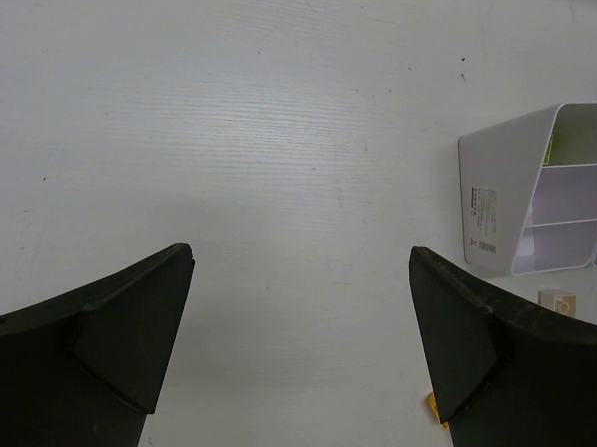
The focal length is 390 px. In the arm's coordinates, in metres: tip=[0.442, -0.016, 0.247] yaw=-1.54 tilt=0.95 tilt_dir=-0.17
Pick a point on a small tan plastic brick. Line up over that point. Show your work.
Small tan plastic brick: at (558, 301)
Spot straight below the gripper: (243, 236)
Error right in the picture ≈ 0.349 m
Error up in the picture ≈ -0.073 m
Picture right, in the arm's axes = (cos(yaw), sin(yaw)) = (cos(-1.54), sin(-1.54)) = (0.031, -1.000)
Picture up, in the arm's axes = (-sin(yaw), cos(yaw)) = (1.000, 0.031)
Move = error right * picture right + error up * picture up = 0.349 * (0.031, -1.000) + (-0.073) * (1.000, 0.031) = (-0.062, -0.351) m
Target = tip + move = (0.442, -0.016) + (-0.062, -0.351) = (0.380, -0.367) m
Distance to move = sqrt((-0.062)^2 + (-0.351)^2) = 0.356 m
Lined up before moving (within 0.02 m)? 0.356 >= 0.02, so no
